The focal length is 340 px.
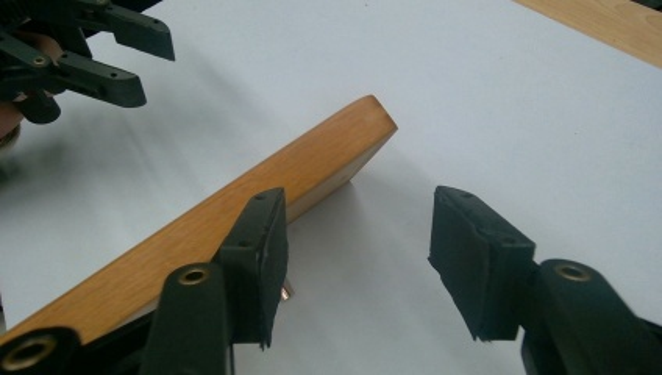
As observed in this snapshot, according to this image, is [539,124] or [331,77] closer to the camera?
[539,124]

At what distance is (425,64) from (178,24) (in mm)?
287

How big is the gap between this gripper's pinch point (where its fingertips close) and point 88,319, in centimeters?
10.3

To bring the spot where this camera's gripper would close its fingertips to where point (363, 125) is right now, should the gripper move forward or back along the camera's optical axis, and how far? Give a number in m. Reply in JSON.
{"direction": "forward", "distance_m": 0.034}

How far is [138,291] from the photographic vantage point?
0.403 ft

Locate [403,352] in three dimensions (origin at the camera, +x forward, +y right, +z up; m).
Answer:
(0.197, 0.043, -0.096)

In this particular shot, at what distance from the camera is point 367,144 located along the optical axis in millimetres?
146

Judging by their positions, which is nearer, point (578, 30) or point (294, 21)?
point (578, 30)

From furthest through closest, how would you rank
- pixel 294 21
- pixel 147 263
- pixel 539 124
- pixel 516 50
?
1. pixel 294 21
2. pixel 516 50
3. pixel 539 124
4. pixel 147 263

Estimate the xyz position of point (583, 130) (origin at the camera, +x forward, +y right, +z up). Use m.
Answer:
(0.252, 0.189, 0.042)

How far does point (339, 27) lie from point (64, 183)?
0.973 ft

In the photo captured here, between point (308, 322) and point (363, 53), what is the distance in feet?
0.802

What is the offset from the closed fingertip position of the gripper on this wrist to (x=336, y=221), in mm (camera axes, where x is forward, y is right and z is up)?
(131, -5, -18)

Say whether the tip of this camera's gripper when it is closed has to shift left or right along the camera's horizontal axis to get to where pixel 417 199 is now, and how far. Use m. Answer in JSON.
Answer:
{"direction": "right", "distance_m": 0.053}

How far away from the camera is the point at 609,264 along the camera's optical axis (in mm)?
204

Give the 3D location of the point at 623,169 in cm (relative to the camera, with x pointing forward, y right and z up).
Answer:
(23.2, 20.2, 1.2)

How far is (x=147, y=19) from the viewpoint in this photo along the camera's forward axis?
0.242m

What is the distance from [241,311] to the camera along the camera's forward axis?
0.069 metres

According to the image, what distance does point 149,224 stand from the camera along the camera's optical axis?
0.865 feet

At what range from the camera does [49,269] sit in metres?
0.256

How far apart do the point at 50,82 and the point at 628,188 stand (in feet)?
1.236

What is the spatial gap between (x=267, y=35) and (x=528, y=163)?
27.9 centimetres

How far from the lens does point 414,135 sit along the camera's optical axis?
0.887 ft

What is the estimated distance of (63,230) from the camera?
272 millimetres

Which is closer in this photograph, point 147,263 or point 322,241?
point 147,263

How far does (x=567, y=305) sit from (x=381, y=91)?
0.863 ft

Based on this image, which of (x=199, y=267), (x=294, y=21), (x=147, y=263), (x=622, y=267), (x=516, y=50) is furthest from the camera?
(x=294, y=21)
